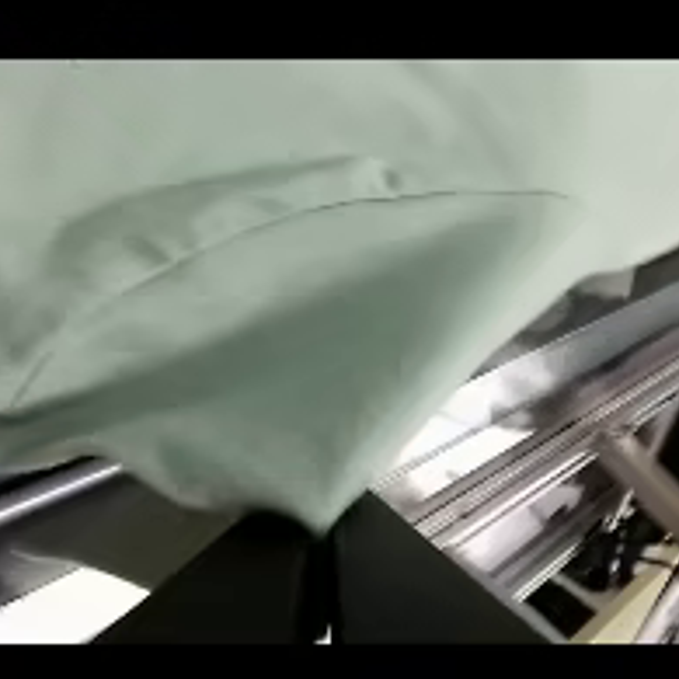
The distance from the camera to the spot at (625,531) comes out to 72.7 centimeters.
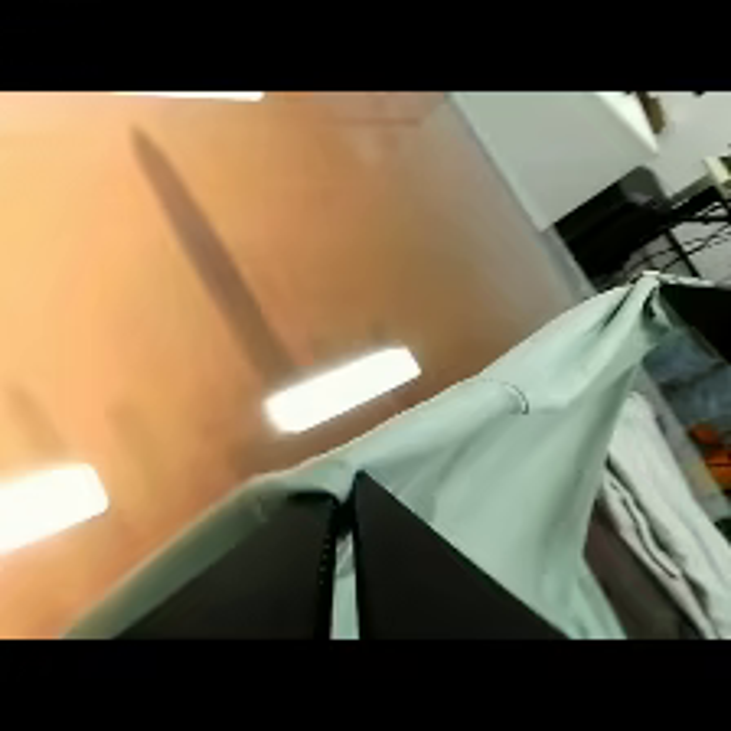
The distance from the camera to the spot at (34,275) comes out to 51.2 centimeters.
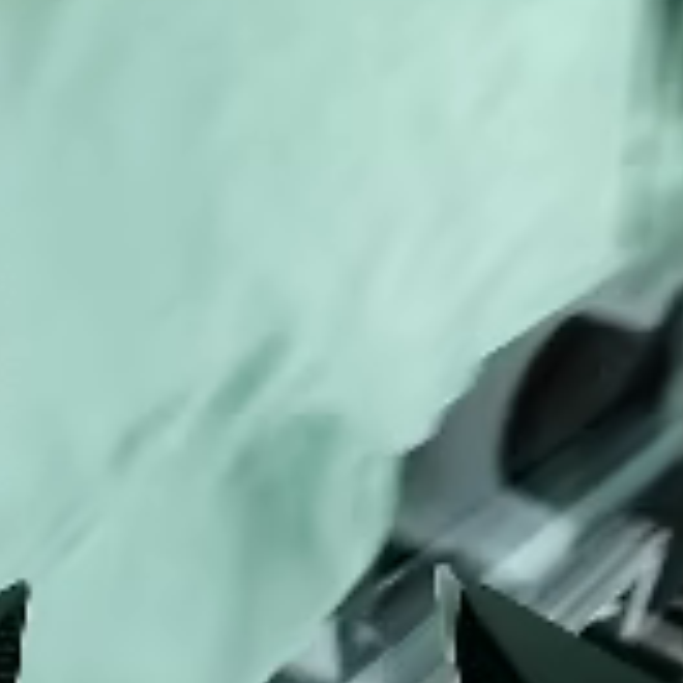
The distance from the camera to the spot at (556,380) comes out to 69.6 centimeters.
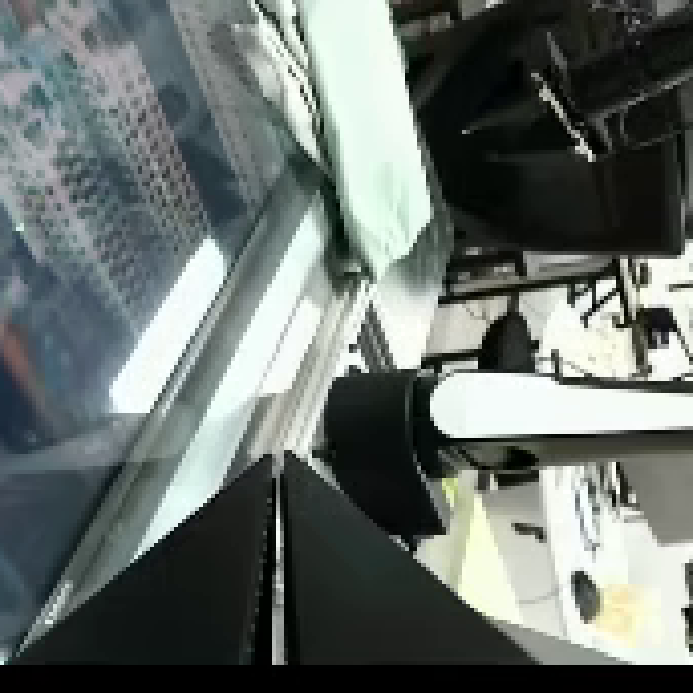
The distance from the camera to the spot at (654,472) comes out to 194.5 centimeters.
